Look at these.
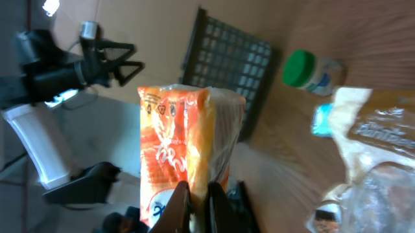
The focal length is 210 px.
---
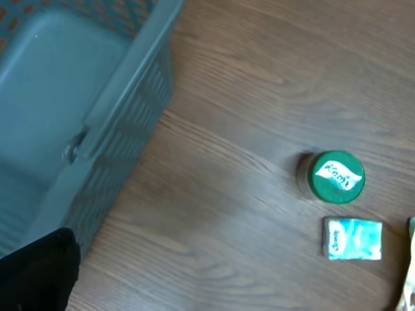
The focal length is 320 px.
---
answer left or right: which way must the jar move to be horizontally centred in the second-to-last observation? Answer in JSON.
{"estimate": "left"}
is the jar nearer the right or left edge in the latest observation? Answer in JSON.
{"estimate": "right"}
